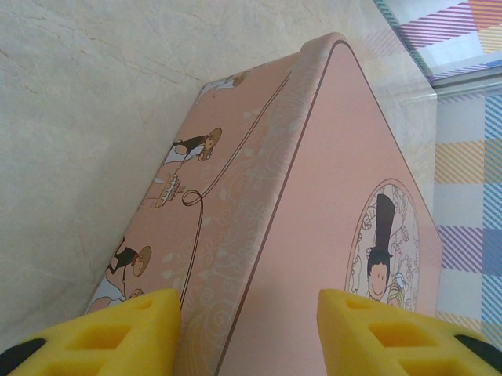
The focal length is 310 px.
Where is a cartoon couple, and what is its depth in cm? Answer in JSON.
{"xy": [379, 258], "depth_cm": 16.0}
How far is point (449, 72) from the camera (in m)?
0.617
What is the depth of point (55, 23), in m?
0.127
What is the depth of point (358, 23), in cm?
34.4
